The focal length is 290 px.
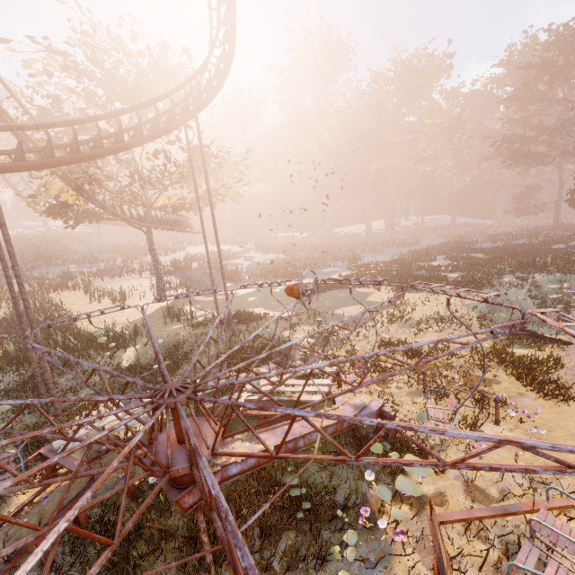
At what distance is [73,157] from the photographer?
11.1 metres

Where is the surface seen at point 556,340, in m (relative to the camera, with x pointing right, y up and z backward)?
(10.66, -2.12, -11.39)

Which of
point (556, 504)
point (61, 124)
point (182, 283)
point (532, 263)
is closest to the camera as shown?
point (556, 504)

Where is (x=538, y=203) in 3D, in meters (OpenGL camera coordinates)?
(42.55, 14.24, -48.72)

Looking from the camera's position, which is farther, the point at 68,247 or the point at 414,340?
the point at 68,247

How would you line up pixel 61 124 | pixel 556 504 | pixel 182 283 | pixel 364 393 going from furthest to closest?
1. pixel 182 283
2. pixel 61 124
3. pixel 364 393
4. pixel 556 504

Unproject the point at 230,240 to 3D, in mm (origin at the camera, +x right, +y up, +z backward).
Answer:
(-10939, 9044, -55125)

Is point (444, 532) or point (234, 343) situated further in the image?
point (234, 343)

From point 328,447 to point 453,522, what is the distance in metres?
3.17

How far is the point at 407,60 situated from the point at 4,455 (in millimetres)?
80324

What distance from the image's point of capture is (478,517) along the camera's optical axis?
14.7ft

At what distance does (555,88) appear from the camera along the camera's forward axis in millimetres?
37969

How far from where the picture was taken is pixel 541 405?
7734 mm

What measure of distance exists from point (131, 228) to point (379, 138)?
6490cm

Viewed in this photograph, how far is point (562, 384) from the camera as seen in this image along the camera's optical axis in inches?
332

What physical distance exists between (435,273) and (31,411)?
86.8 feet

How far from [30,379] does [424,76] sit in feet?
238

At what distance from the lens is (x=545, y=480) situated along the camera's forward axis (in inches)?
215

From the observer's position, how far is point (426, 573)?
14.5ft

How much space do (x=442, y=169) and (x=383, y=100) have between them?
2028 cm

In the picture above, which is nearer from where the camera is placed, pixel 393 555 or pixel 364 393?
pixel 393 555

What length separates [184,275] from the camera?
32.8m

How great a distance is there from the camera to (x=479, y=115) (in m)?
64.9
